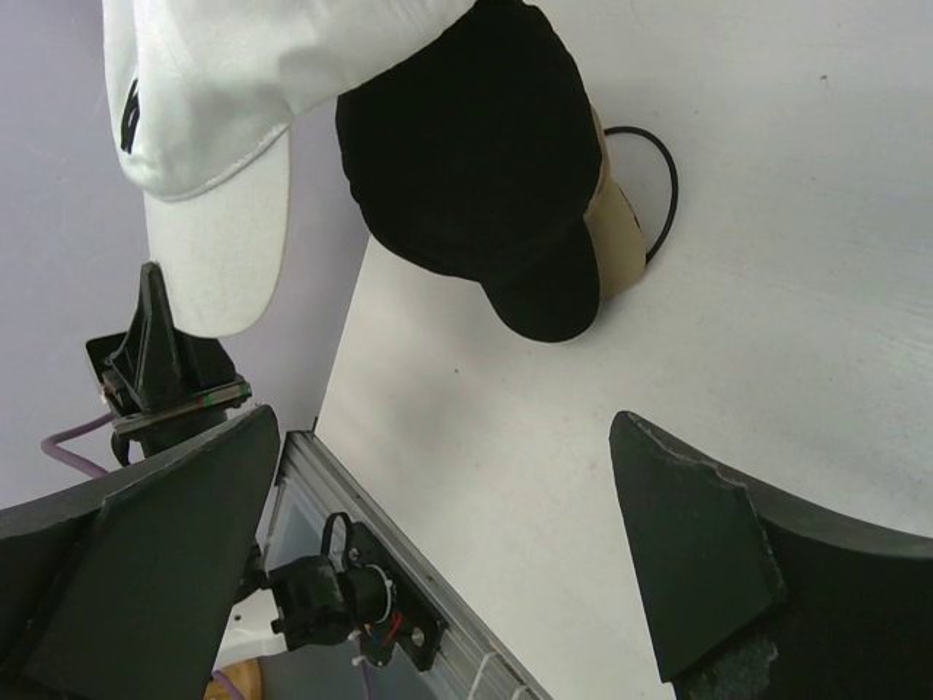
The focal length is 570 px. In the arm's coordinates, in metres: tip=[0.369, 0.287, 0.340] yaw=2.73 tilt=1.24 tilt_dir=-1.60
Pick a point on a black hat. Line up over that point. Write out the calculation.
Black hat: at (471, 142)
Spot straight below the gripper: (830, 450)
Gap right in the image: about -0.104 m
Gap up in the image: about 0.171 m
Image right, in the arm's axes = (cos(yaw), sin(yaw)) = (cos(2.73), sin(2.73)) = (-0.916, 0.400)
Image up, in the arm's axes = (-sin(yaw), cos(yaw)) = (-0.400, -0.916)
Move = gap right * image right + gap up * image up = -0.104 * (-0.916, 0.400) + 0.171 * (-0.400, -0.916) = (0.027, -0.198) m
Goal = tip + move = (0.369, 0.287) + (0.027, -0.198) = (0.396, 0.089) m
Length of the move = sqrt(0.027^2 + (-0.198)^2) = 0.200 m
Lined up before the move (within 0.02 m)? 0.200 >= 0.02, so no
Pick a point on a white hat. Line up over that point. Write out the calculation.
White hat: at (209, 76)
Spot straight below the gripper: (830, 450)
Gap right in the image: about -0.109 m
Gap up in the image: about 0.144 m
Image right, in the arm's axes = (cos(yaw), sin(yaw)) = (cos(2.73), sin(2.73)) = (-0.916, 0.400)
Image up, in the arm's axes = (-sin(yaw), cos(yaw)) = (-0.400, -0.916)
Move = gap right * image right + gap up * image up = -0.109 * (-0.916, 0.400) + 0.144 * (-0.400, -0.916) = (0.042, -0.176) m
Goal = tip + move = (0.369, 0.287) + (0.042, -0.176) = (0.411, 0.111) m
Length of the move = sqrt(0.042^2 + (-0.176)^2) = 0.181 m
Lined up before the move (within 0.02 m)? 0.181 >= 0.02, so no
